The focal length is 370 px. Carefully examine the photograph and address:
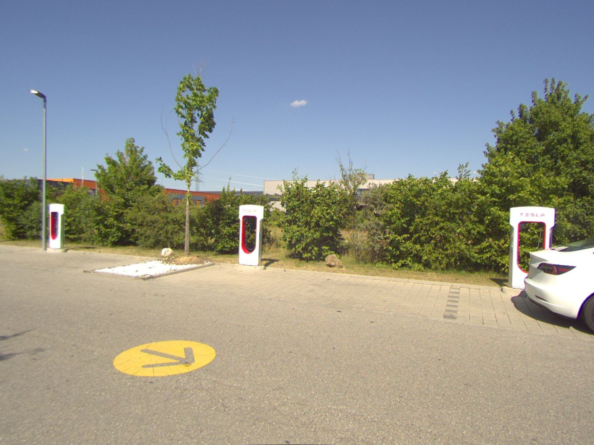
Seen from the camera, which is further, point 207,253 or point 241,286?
point 207,253

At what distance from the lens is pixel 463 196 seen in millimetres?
9878

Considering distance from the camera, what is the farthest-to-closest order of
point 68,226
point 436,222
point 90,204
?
point 68,226
point 90,204
point 436,222

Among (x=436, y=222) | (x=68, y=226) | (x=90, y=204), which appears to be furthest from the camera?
(x=68, y=226)

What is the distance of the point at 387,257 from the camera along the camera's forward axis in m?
11.4

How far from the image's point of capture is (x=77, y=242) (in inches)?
679

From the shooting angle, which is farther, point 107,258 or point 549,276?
point 107,258

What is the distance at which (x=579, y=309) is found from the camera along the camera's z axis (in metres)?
5.45

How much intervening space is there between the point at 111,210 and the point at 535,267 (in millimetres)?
15821

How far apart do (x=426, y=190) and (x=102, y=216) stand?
13.8m

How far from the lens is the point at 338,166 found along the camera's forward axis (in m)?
12.3

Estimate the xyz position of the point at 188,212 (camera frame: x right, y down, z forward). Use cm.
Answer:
(-428, -37, 1442)

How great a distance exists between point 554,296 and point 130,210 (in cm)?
1579

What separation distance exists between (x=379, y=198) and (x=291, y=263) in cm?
333

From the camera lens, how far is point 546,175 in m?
11.3

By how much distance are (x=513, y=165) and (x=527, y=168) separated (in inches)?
108

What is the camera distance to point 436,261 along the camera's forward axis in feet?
37.6

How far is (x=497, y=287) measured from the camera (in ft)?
26.4

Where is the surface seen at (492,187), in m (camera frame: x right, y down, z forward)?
(5.25, -0.90, 9.87)

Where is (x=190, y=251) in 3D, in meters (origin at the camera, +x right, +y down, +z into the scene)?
(-4.04, 1.05, 13.77)

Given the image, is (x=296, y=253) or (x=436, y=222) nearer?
(x=436, y=222)

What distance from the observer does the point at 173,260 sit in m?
11.2

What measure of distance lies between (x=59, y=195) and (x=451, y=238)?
17724mm
